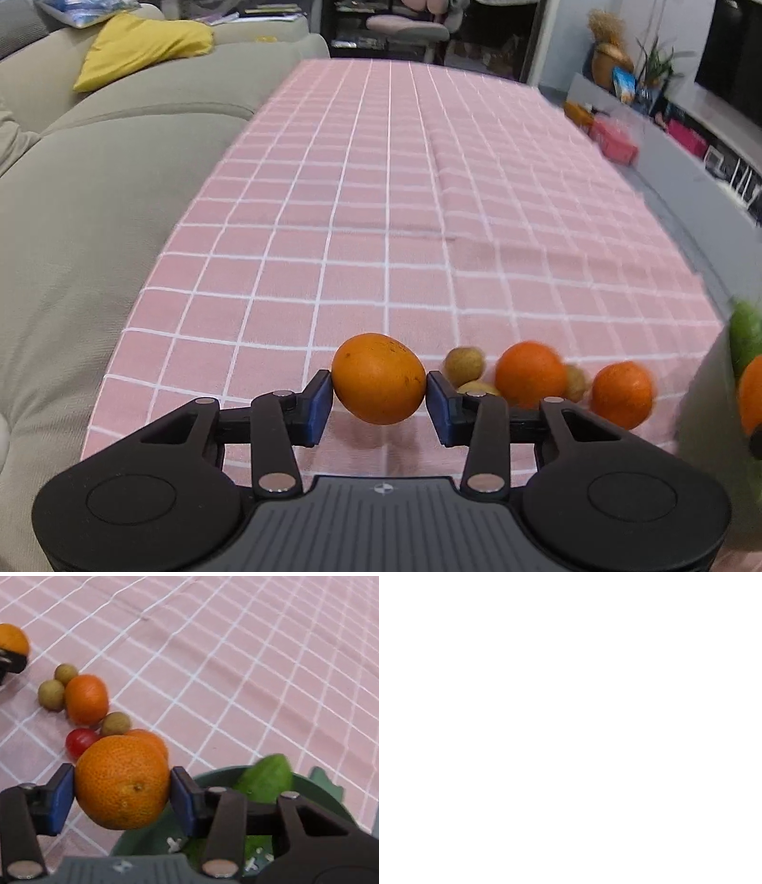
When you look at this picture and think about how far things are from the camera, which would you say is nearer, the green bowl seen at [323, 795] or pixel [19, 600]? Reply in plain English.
Should be the green bowl seen at [323, 795].
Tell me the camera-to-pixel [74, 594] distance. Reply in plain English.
It's about 36.7 centimetres away.
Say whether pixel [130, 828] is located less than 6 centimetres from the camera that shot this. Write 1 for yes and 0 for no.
0
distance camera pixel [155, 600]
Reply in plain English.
About 39.2 centimetres.
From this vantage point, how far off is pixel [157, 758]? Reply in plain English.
14.3 centimetres.
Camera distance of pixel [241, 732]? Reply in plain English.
Depth: 32.7 centimetres.
